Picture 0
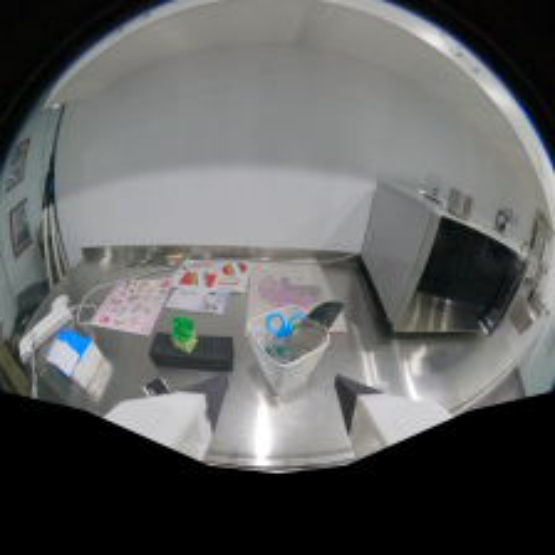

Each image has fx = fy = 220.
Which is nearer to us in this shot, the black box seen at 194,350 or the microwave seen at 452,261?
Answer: The black box is nearer the lens.
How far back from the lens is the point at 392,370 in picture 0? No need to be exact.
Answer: Around 0.36 m.
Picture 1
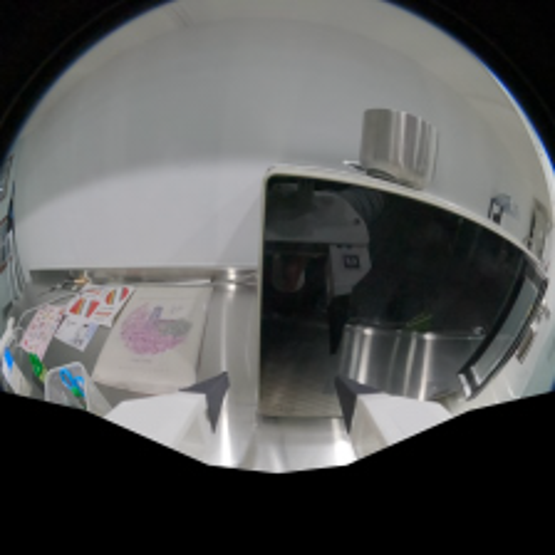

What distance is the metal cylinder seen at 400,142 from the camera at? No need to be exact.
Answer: Somewhere near 0.10 m.
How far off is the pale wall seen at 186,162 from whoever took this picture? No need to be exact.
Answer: 0.39 m or so.
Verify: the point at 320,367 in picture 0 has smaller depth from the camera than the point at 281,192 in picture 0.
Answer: Yes.
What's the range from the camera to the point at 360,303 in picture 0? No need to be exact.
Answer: Looks like 0.54 m.
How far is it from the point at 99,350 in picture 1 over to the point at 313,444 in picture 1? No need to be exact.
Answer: Straight line: 0.41 m.
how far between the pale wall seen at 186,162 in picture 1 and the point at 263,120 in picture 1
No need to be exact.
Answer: Straight line: 0.19 m.
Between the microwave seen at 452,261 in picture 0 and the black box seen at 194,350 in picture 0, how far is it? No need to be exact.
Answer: Around 0.80 m, point to point.
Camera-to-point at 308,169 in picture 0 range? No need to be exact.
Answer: Maybe 0.57 m.
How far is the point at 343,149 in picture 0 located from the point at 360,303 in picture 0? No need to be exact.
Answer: About 0.44 m.
